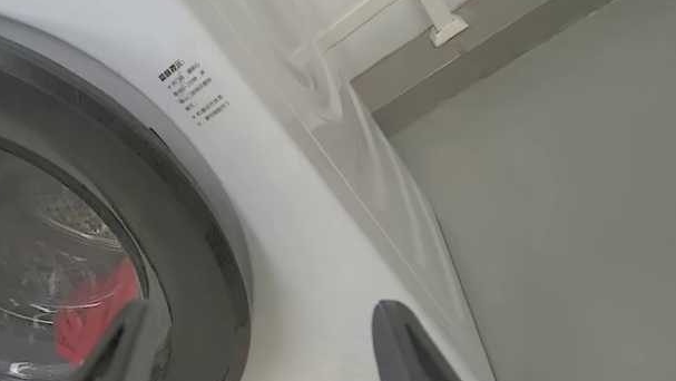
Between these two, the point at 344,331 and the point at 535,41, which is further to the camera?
the point at 535,41

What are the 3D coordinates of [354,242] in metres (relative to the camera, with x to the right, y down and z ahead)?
(0.013, 0.043, 0.462)

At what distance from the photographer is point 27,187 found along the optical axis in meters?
0.482

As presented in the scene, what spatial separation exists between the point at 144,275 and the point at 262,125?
15.8cm

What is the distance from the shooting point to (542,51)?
120.5cm

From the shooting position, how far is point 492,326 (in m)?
0.726

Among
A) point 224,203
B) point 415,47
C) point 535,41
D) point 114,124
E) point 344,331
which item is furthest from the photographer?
point 415,47

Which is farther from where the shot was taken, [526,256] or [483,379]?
[526,256]

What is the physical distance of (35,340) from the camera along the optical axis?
58.0 cm

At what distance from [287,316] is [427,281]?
16.8 cm

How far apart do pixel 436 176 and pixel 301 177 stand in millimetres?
686

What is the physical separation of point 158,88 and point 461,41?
1.011 m

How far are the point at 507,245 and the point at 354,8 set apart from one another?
745mm

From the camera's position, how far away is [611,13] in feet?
3.819

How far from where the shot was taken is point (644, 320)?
62.3cm

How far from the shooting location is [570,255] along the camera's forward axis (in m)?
0.752

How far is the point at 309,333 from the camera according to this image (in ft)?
1.665

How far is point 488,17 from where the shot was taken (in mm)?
1304

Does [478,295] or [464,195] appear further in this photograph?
[464,195]

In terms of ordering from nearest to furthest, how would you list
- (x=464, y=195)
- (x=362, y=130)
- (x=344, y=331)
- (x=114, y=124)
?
1. (x=114, y=124)
2. (x=344, y=331)
3. (x=362, y=130)
4. (x=464, y=195)

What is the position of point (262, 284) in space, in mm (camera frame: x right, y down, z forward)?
(-67, 83, 476)

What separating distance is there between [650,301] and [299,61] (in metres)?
0.459

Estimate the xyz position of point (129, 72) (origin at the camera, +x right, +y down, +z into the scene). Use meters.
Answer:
(-0.147, -0.083, 0.381)
